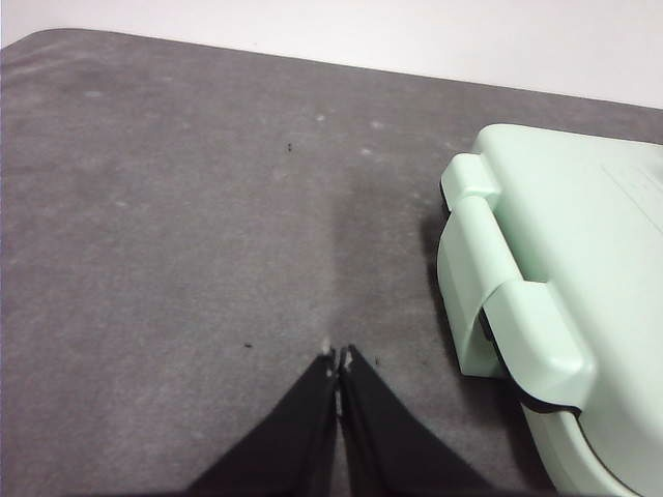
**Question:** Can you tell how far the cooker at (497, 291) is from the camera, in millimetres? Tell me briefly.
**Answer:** Maybe 212 mm.

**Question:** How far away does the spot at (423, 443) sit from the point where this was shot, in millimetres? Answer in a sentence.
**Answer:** It's about 76 mm away.

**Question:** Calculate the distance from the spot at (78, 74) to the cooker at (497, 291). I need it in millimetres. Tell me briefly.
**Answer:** 512 mm or so.

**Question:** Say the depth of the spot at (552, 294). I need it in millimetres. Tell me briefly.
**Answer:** Looks like 205 mm.

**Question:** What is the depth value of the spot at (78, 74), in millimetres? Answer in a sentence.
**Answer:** The spot at (78, 74) sits about 515 mm away.

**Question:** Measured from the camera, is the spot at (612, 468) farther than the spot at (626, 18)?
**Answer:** No.

